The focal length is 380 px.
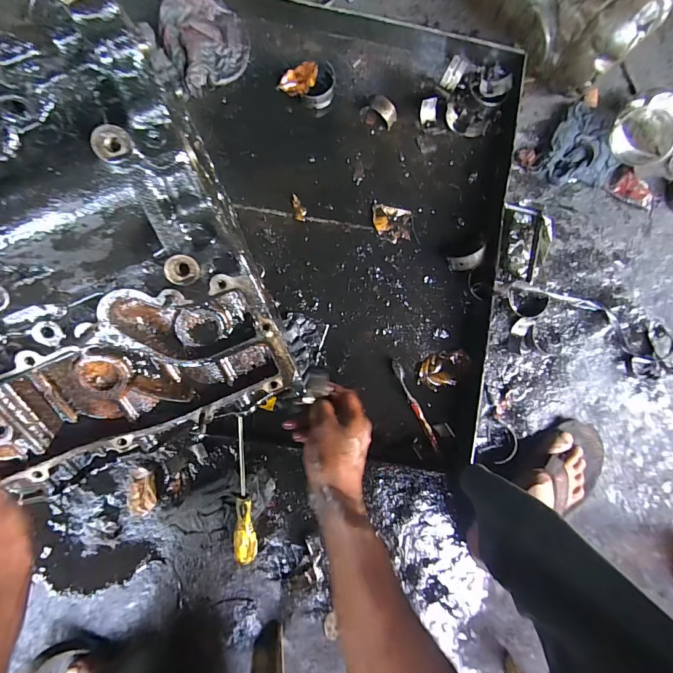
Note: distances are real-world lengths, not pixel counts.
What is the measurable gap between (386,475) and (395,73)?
2.193 ft

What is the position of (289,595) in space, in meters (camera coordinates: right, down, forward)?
(-0.074, 0.405, 0.592)

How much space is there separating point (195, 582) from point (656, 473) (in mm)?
778

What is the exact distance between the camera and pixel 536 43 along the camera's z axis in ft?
1.937

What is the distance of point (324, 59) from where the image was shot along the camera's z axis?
63.5 cm

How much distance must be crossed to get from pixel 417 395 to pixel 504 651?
43.7 cm

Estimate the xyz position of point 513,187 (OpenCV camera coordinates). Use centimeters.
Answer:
(30.8, -26.0, 65.8)

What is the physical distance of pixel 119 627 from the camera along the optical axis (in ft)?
1.884

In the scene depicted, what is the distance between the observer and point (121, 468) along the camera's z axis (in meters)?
0.584

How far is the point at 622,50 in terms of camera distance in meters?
0.533

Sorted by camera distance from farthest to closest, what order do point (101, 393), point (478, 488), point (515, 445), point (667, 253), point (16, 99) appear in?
point (667, 253), point (515, 445), point (478, 488), point (101, 393), point (16, 99)

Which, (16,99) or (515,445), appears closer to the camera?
(16,99)

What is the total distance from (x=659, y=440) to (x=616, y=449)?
0.087 metres

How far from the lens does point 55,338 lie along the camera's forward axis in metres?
0.322

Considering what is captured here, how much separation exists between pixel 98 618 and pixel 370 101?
92.0 cm

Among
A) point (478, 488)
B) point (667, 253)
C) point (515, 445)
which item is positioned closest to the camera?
point (478, 488)

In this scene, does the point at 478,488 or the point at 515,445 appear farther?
the point at 515,445

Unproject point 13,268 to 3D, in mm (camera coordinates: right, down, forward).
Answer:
(-212, -45, 249)

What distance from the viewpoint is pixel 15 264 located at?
247 millimetres

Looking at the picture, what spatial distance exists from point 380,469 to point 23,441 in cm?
45.8

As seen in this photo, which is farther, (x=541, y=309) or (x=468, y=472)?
(x=541, y=309)

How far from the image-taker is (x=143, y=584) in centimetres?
57.9

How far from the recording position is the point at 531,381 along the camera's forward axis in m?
0.639
